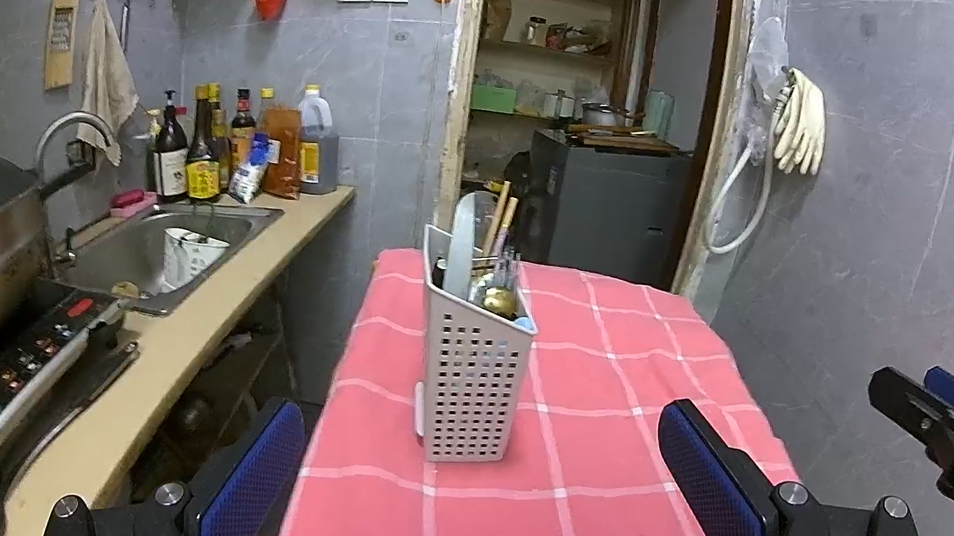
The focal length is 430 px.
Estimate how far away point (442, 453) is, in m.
0.330
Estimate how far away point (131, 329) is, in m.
0.393
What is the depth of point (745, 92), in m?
0.900
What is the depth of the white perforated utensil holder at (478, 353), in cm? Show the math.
Physical size ≈ 7.1 cm
Edge pixels: (426, 343), (531, 347)
Apparent size = √((531 - 426)² + (347 - 343)²) = 105 px
Distance = focal length · physical size / apparent size = 430 · 7.1 / 105 = 29.1 cm
